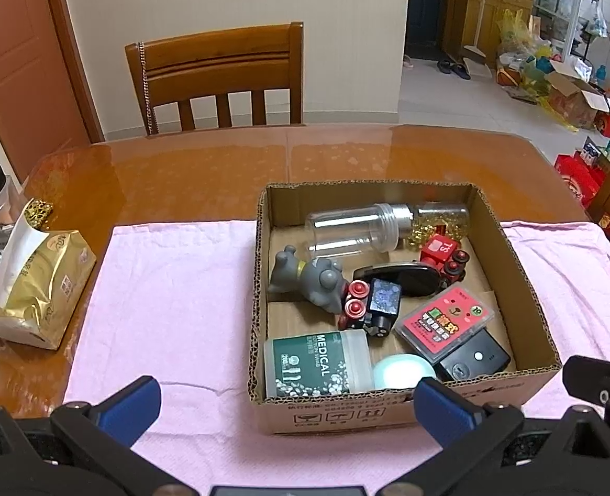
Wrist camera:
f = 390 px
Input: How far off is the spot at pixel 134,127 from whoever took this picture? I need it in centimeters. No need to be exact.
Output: 216cm.
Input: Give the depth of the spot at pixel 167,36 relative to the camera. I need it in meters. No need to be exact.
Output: 1.77m.
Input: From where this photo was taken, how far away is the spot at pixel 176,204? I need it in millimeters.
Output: 512mm.
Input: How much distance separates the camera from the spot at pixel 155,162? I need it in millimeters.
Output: 590mm.
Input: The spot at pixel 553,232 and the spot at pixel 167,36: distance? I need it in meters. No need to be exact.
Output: 2.01m.
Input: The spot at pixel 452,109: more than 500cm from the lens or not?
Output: No.
